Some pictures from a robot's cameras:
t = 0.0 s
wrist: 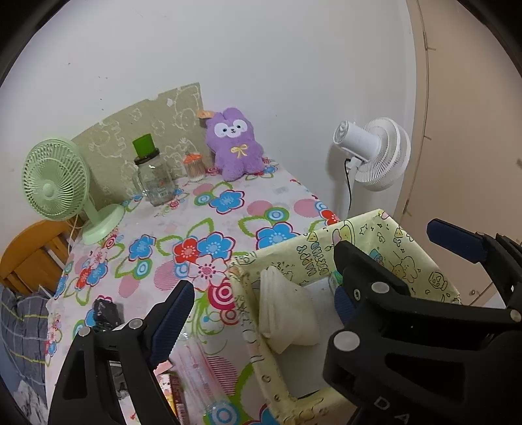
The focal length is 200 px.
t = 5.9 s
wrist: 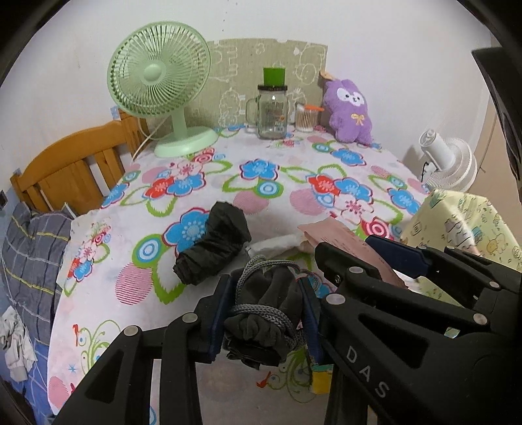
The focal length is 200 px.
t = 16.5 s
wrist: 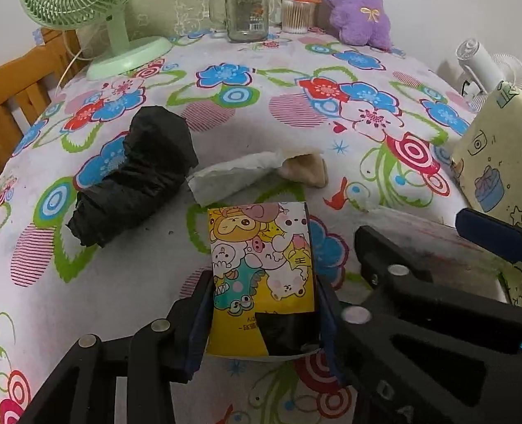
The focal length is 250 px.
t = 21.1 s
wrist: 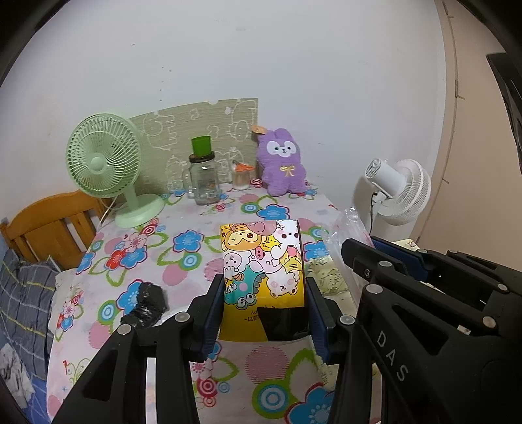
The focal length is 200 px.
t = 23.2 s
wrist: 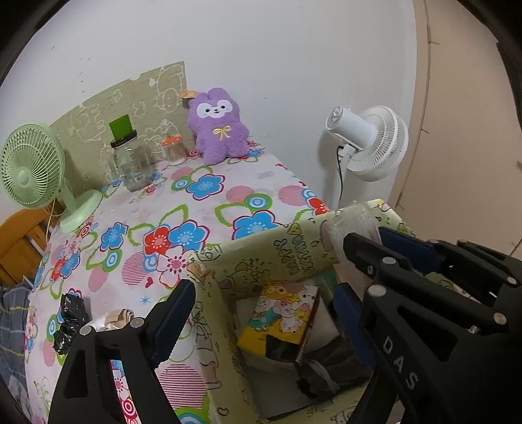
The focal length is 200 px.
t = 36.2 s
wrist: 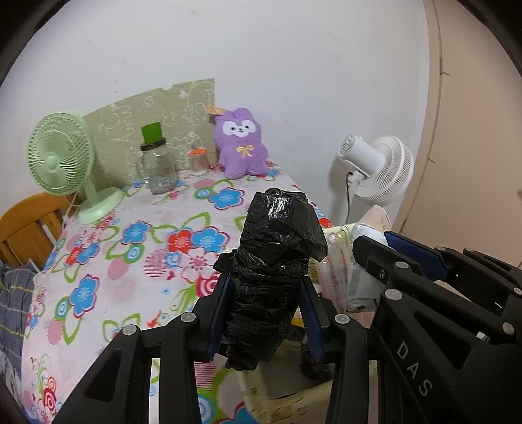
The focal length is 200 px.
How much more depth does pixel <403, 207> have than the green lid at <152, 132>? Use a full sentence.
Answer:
Measured from the camera, pixel <403, 207> sits behind the green lid at <152, 132> by 629 millimetres.
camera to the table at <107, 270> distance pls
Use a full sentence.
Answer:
In this image, the depth of the table at <107, 270> is roughly 281 millimetres.
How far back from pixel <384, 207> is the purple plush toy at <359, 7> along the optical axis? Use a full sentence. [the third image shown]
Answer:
How much farther the purple plush toy at <359, 7> is than pixel <384, 207> from the camera: 182 millimetres.
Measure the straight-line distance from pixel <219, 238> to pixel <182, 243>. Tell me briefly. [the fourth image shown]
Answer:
Straight-line distance, pixel <219, 238> to pixel <182, 243>: 82 millimetres.
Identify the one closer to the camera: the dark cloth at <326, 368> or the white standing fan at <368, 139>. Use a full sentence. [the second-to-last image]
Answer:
Between the white standing fan at <368, 139> and the dark cloth at <326, 368>, the nearer to the camera turns out to be the dark cloth.
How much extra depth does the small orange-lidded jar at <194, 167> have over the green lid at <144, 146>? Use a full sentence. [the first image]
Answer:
Measured from the camera, the small orange-lidded jar at <194, 167> sits behind the green lid at <144, 146> by 130 millimetres.
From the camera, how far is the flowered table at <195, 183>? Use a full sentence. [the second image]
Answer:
Judging by eye, the flowered table at <195, 183> is 333 millimetres from the camera.
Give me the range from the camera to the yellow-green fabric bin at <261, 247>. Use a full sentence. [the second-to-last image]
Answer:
The yellow-green fabric bin at <261, 247> is at a depth of 159 millimetres.
